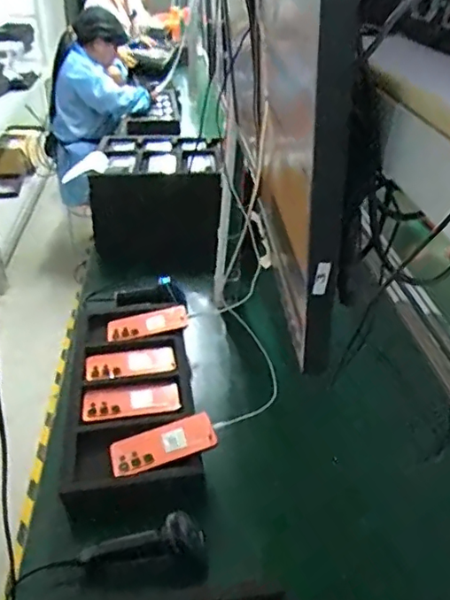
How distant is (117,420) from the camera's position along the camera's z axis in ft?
3.183

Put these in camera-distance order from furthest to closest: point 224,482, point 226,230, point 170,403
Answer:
point 226,230 > point 170,403 > point 224,482

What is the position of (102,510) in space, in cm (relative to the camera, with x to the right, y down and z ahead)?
(-18.1, 31.1, 81.7)

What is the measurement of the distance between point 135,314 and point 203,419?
1.263 ft

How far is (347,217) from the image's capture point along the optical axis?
1.486 feet

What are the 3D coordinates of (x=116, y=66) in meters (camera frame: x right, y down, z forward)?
(-0.476, -1.030, 2.457)

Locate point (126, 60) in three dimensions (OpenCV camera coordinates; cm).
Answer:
(-44.5, -108.5, 252.2)

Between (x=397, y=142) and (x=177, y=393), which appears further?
(x=177, y=393)

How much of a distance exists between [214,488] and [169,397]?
8.96 inches

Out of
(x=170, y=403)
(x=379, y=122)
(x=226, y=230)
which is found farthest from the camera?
(x=226, y=230)

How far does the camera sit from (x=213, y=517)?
794 millimetres

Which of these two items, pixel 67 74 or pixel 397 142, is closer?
pixel 397 142

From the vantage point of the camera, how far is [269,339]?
1244 mm

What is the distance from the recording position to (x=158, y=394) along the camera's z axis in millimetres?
1030

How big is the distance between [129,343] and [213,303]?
0.314 meters

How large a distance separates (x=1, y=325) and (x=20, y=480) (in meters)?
0.705

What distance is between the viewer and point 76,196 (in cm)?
246.6

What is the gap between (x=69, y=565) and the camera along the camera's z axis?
2.511 feet

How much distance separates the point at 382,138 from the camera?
0.412 metres

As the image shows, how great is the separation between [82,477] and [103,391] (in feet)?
0.656

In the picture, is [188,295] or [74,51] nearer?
[188,295]

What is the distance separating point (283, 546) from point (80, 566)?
0.928ft

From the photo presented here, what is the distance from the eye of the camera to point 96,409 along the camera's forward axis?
0.988 meters
